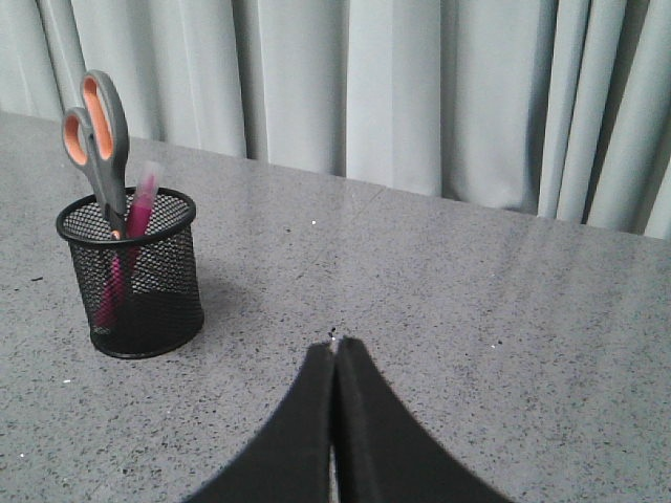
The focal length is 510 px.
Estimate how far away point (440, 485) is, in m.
0.06
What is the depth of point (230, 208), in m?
0.59
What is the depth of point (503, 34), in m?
0.57
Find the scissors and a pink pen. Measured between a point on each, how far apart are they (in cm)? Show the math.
Scissors: at (96, 128), depth ≈ 36.1 cm
Pink pen: at (148, 188), depth ≈ 37.4 cm
Offset across the image ≈ 5.1 cm
Depth offset = 37.4 - 36.1 = 1.3 cm
Distance = √(offset across the image² + depth offset²) = √(5.1² + 1.3²) = 5.3 cm
